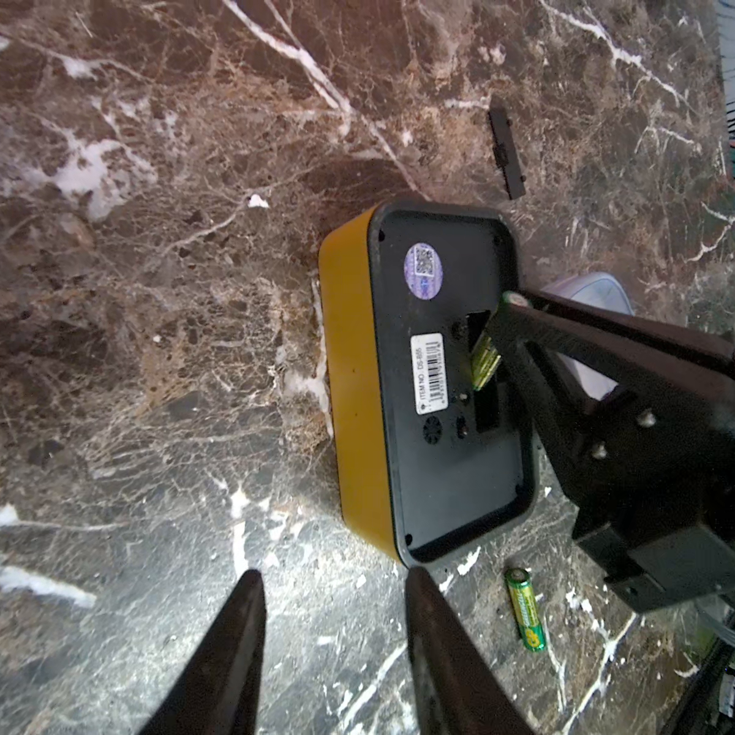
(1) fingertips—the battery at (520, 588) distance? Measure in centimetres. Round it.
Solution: ~21 centimeters.
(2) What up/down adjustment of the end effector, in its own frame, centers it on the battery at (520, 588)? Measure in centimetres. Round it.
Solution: Down 15 centimeters.
